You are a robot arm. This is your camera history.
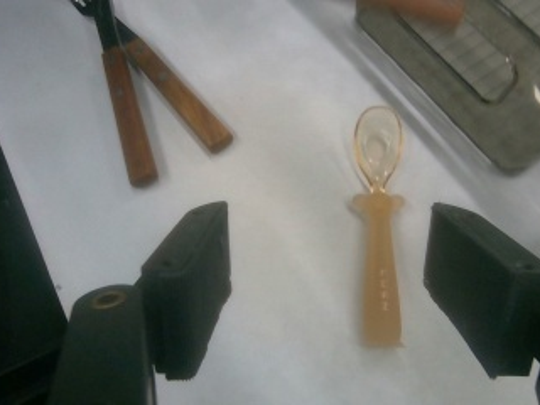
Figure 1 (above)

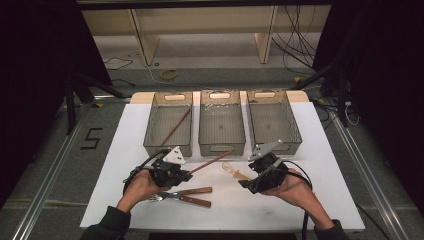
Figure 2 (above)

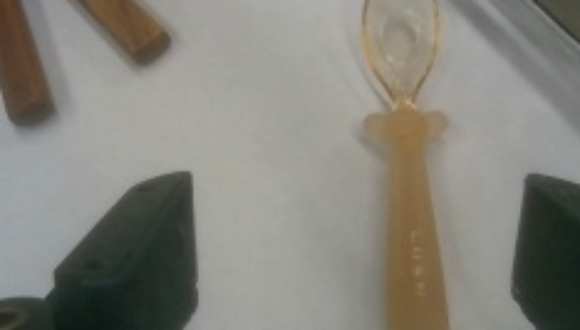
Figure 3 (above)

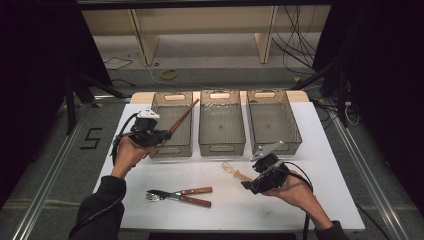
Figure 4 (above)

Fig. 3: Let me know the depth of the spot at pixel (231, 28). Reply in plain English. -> Estimated at 20.7 centimetres.
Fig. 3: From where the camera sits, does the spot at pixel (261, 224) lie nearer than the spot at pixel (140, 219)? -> Nope
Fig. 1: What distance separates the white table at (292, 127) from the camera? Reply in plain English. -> Estimated at 22.4 centimetres.
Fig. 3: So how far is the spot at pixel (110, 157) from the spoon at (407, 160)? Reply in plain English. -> Roughly 10.4 centimetres in a straight line.
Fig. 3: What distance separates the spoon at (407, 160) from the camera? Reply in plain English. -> Looks like 17.2 centimetres.
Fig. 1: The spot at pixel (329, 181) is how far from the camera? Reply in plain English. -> Its depth is about 21.0 centimetres.
